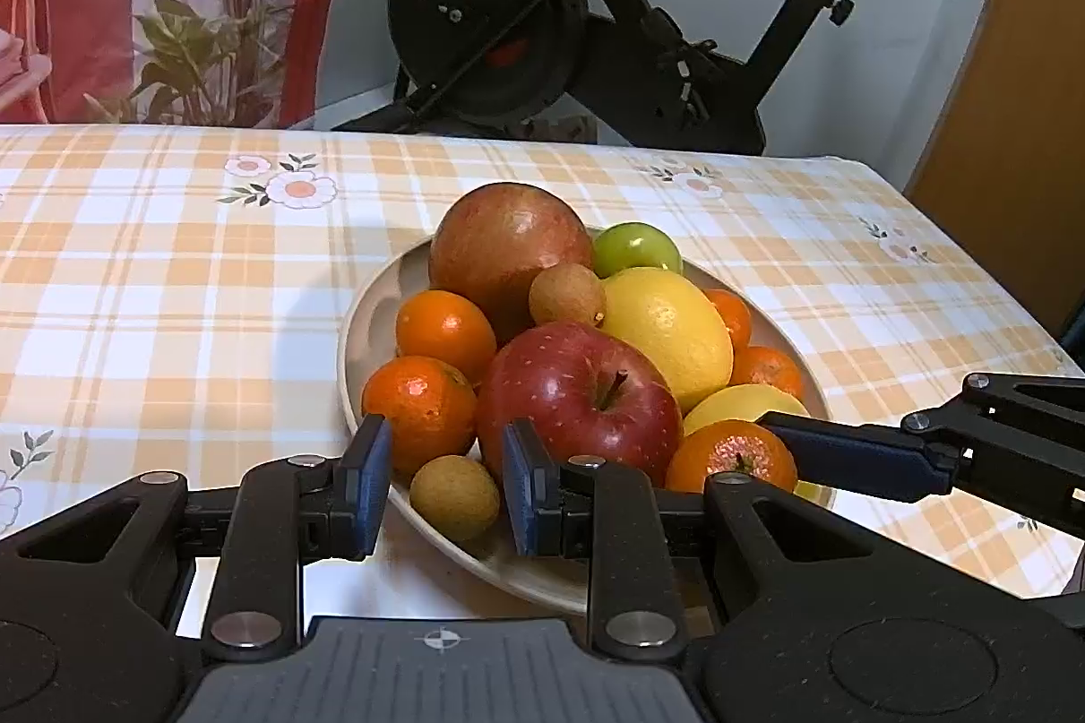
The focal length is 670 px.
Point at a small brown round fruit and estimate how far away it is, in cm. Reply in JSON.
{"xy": [569, 291], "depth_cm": 21.8}
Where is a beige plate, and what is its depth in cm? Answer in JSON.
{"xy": [369, 331], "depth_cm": 24.4}
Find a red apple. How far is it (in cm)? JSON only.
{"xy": [593, 396], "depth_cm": 18.3}
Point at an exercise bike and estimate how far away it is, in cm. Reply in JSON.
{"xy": [494, 28], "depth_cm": 127.9}
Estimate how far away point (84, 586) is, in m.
0.06
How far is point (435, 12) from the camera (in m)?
1.35
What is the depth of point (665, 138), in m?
1.23
